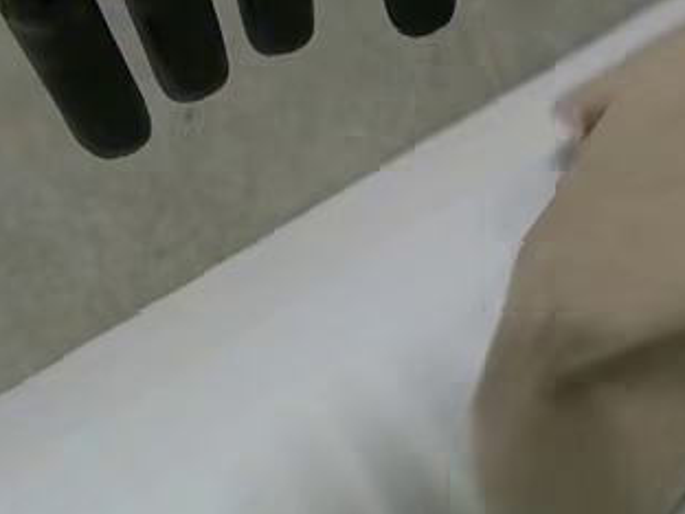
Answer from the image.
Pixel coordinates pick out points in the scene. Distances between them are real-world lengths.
- Kindly provide the distance between the spot at 3,407 and the spot at 538,1.
- About 475 mm apart.
- I'd like to know which is nearer the camera: the spot at 3,407 or the spot at 135,425.
- The spot at 135,425, by the look of it.
- How far away from the viewer does the spot at 538,1 sit?
- Maybe 642 mm.
- camera to the spot at 174,181 distance pls
- Around 609 mm.
- Work out how far the spot at 503,86 is from the camera's viewpoint.
- Approximately 649 mm.
- What's the range from the camera to the spot at 288,86?
- The camera is 613 mm from the spot at 288,86.
